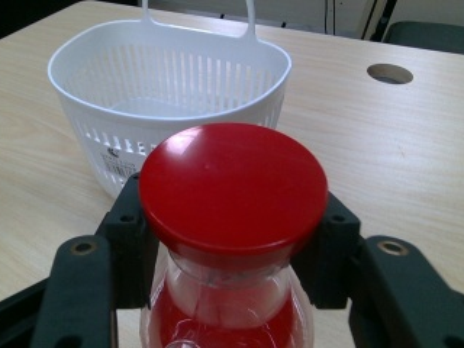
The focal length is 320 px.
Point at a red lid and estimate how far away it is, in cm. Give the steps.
Pixel: (234, 183)
Opposite edges: (141, 195), (326, 195)
Size in pixels = 326 - 141 = 185 px
True size: about 4.2 cm
Depth = focal length * true size / size in pixels = 320 * 4.2 / 185 = 7.3 cm
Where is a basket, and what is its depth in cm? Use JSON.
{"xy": [151, 79], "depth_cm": 28.7}
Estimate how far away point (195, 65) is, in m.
0.25
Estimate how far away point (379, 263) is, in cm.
6.2
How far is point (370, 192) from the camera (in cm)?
25.0
